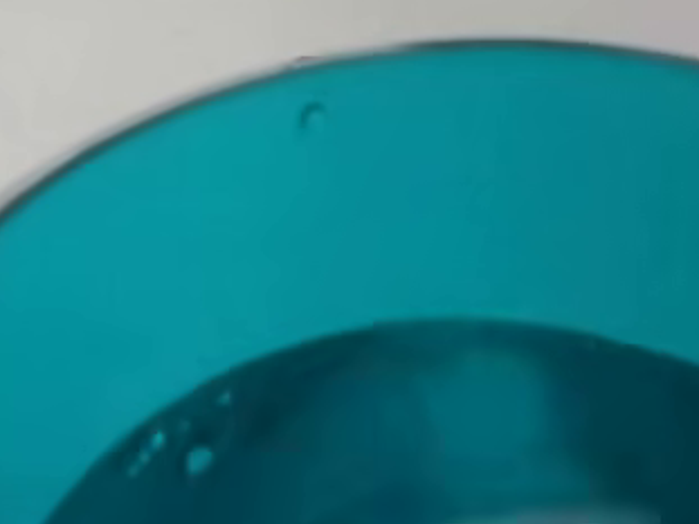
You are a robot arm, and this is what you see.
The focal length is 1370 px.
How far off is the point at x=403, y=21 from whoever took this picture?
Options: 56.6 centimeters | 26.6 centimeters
26.6 centimeters
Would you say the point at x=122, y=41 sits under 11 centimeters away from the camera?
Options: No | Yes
No
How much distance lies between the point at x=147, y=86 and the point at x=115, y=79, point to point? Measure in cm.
0.7 centimeters.
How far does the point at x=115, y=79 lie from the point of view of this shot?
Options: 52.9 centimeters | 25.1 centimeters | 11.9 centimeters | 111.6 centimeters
25.1 centimeters
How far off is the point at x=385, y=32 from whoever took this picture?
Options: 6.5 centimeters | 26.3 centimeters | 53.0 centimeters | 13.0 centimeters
26.3 centimeters
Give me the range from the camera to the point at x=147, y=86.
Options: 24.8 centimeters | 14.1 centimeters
24.8 centimeters
